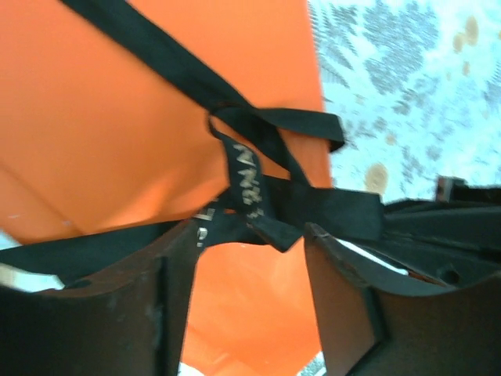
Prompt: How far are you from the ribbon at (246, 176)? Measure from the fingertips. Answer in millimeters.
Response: 32

